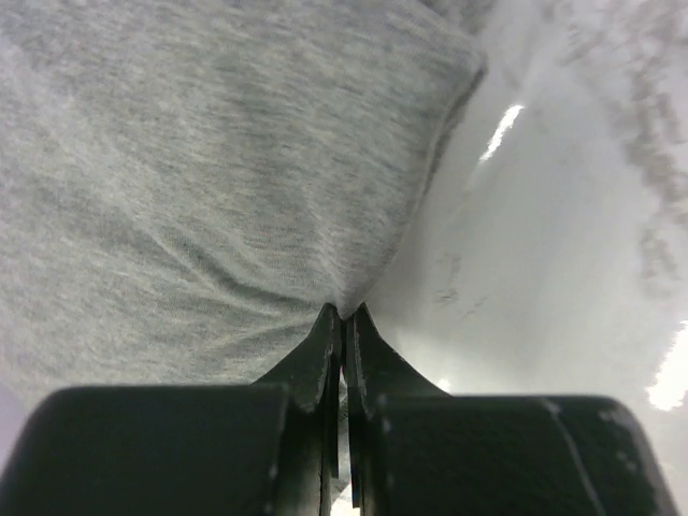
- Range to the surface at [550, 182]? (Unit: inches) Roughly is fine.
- 4 in
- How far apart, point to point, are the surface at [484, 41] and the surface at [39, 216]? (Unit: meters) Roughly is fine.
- 0.19 m
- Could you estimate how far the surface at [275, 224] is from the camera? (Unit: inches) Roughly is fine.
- 6 in
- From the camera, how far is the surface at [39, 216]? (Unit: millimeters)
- 185 mm
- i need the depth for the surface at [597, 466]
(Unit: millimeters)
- 30 mm
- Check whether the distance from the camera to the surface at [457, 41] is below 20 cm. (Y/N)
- Y
